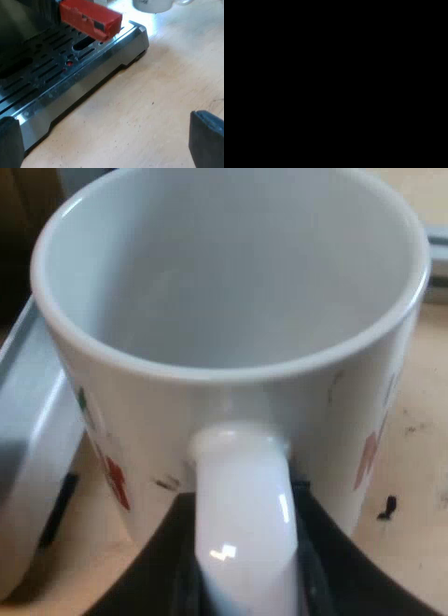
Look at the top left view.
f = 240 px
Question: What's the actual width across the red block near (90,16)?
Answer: 0.9 inches

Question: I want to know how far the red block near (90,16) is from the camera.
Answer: 6.6 inches

